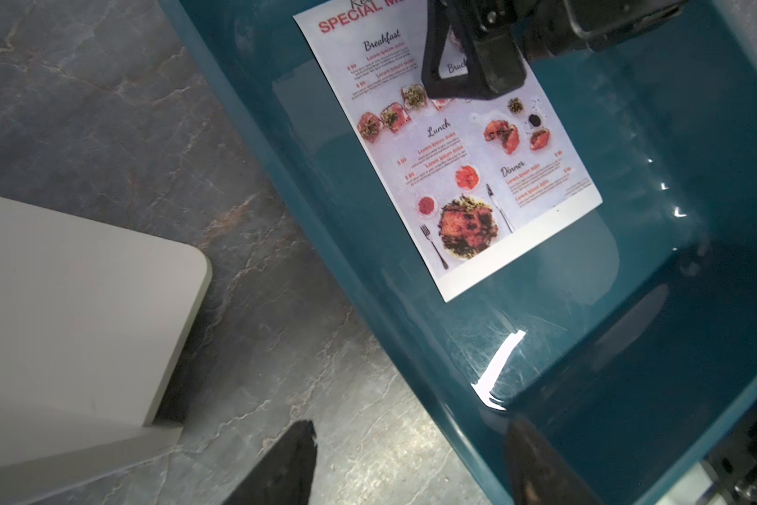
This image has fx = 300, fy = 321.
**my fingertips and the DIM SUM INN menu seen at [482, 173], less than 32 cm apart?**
Yep

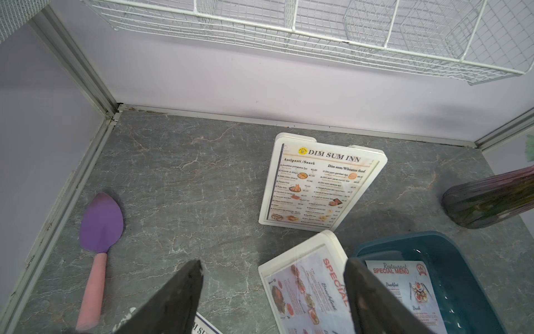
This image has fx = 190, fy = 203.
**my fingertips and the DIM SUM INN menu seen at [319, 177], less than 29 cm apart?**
Yep

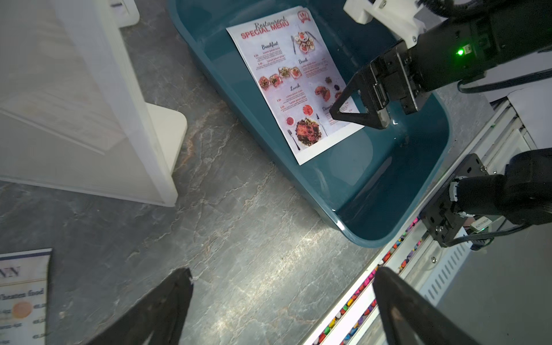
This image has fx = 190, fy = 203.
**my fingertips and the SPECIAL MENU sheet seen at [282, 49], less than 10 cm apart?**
Nope

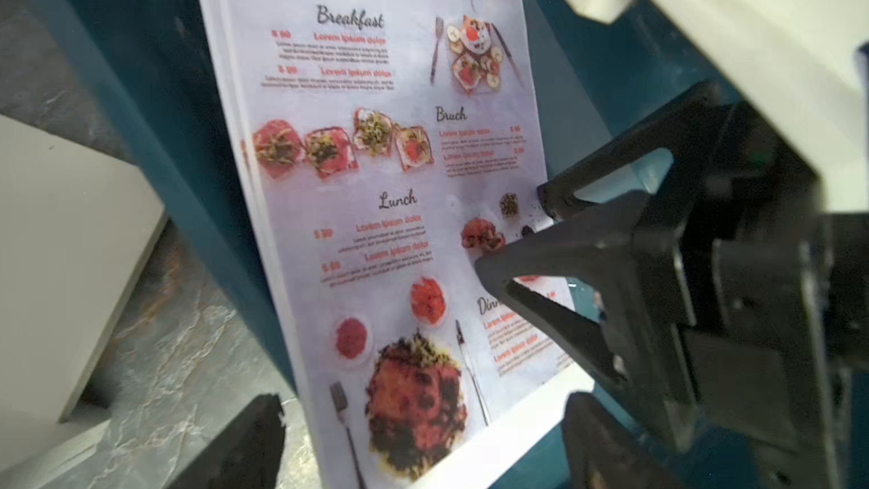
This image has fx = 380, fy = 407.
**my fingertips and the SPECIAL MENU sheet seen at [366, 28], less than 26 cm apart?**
Yep

